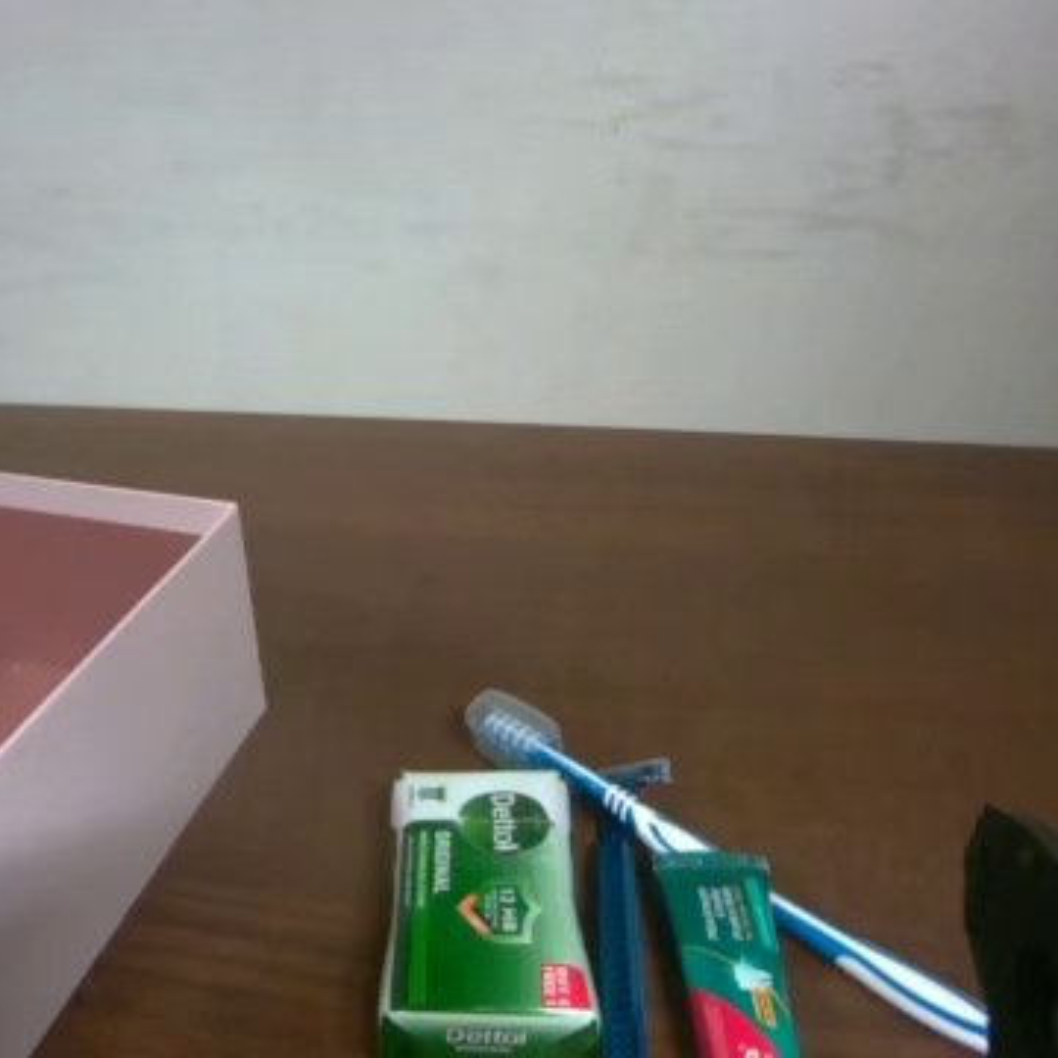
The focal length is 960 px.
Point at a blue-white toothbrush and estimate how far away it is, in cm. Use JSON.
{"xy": [515, 733], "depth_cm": 33.4}
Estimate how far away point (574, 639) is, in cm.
42.0
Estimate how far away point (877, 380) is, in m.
0.59
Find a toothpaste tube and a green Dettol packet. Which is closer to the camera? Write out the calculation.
Toothpaste tube: pixel (712, 883), depth ≈ 28.0 cm
Green Dettol packet: pixel (489, 994), depth ≈ 23.6 cm
Depths: 23.6 < 28.0
Answer: green Dettol packet
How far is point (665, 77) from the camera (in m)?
0.52
